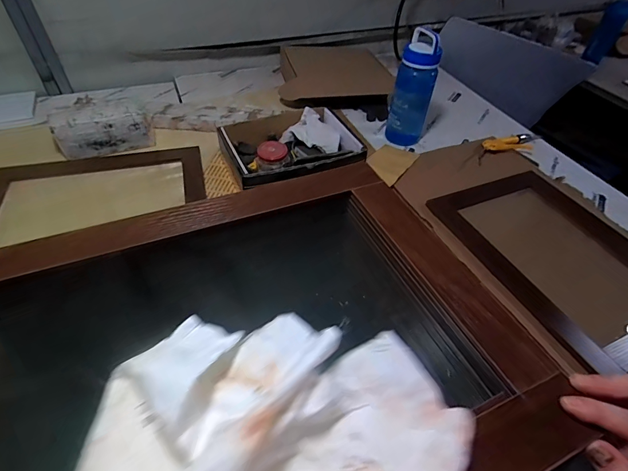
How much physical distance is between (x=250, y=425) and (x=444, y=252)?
23.8 cm

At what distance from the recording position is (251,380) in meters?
0.26

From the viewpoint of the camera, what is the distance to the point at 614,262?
0.80 metres

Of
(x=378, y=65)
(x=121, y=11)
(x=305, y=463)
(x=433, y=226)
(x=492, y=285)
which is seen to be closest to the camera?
(x=305, y=463)

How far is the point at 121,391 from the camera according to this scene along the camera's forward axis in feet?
0.83

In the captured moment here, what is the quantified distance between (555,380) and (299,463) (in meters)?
0.20

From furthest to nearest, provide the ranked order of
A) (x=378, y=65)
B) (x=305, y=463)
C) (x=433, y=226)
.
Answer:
(x=378, y=65), (x=433, y=226), (x=305, y=463)

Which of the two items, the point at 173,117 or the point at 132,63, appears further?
the point at 132,63

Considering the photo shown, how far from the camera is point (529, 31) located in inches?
71.34

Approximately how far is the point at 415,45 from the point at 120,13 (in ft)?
2.91

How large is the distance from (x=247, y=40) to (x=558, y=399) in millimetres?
1389

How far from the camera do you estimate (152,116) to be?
3.313 ft

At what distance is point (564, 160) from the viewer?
3.520 feet

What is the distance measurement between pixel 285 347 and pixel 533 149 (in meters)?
1.09

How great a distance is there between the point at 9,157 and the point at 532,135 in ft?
4.96

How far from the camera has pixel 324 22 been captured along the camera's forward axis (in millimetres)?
1357

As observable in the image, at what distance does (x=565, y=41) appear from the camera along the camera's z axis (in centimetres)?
174.7

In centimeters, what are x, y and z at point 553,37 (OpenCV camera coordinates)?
(110.6, -91.3, 168.1)

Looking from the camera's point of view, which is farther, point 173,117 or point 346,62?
point 346,62

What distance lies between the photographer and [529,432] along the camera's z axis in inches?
9.93

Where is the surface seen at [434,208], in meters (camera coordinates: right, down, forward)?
(0.280, -0.062, 0.851)

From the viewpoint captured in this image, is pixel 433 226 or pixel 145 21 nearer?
pixel 433 226

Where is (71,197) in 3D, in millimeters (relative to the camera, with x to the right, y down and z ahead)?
(-544, -84, 817)
